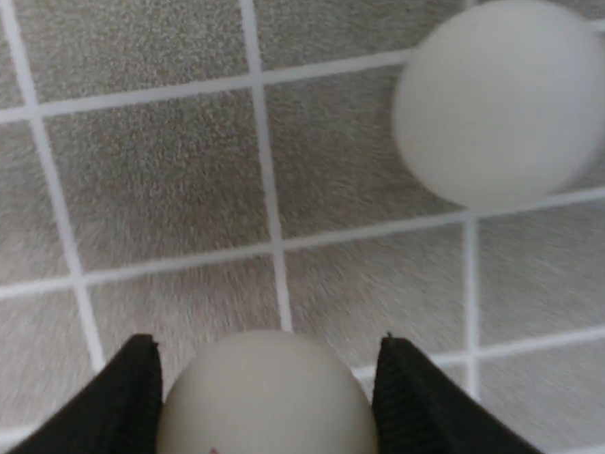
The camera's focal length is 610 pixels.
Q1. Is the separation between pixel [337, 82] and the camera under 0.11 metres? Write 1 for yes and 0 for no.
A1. 0

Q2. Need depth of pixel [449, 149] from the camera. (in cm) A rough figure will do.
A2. 14 centimetres

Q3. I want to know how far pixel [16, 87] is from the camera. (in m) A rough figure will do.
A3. 0.12 metres

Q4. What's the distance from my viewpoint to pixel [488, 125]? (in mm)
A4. 139 millimetres

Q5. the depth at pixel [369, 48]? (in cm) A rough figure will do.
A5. 13 centimetres

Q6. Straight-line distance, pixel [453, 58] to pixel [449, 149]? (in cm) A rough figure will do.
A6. 2 centimetres

